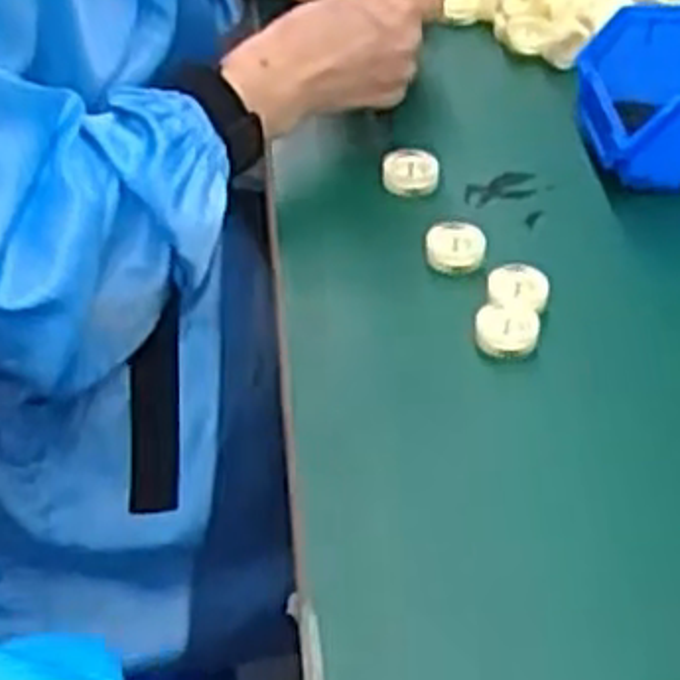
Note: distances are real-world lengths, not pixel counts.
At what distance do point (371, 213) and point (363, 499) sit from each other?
0.18 meters

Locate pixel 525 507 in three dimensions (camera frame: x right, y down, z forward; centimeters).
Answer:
(8.7, 7.9, 61.2)

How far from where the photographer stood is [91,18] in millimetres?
697

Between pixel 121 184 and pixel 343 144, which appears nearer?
pixel 121 184

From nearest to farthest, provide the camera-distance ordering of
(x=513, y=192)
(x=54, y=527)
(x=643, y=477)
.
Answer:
(x=643, y=477)
(x=513, y=192)
(x=54, y=527)

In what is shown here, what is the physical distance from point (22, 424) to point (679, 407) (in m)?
0.42

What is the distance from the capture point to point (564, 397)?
0.64 metres

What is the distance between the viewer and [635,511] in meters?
0.59

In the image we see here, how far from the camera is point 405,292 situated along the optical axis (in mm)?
704

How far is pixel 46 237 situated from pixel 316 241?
0.17m

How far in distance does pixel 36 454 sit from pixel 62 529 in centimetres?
5.6

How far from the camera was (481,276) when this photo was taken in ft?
2.26

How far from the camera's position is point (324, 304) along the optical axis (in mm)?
725

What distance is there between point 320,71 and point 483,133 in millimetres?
138

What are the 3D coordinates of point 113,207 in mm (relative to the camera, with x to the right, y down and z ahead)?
(-114, -67, 666)

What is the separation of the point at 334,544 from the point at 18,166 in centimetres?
23.5

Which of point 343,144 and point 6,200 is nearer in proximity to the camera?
point 6,200

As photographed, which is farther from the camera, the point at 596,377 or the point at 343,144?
the point at 343,144

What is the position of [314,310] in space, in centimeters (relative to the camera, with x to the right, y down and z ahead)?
(-1.4, -1.7, 72.6)

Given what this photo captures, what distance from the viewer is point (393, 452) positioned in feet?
2.16

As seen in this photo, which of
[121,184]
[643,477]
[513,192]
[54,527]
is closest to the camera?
[643,477]

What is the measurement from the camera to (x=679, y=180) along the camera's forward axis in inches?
29.72

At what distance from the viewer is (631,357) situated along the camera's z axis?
66.1 cm
